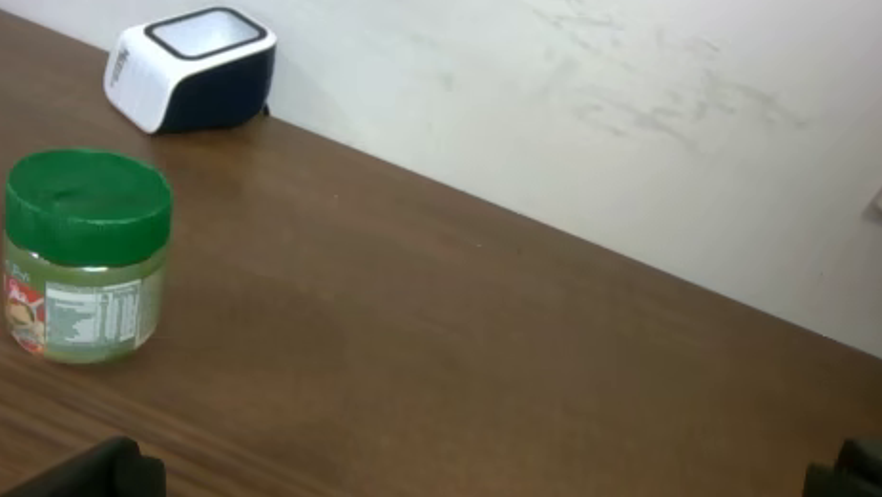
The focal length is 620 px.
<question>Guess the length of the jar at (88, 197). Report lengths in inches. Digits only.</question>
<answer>3.9</answer>
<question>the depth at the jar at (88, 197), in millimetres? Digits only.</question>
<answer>267</answer>
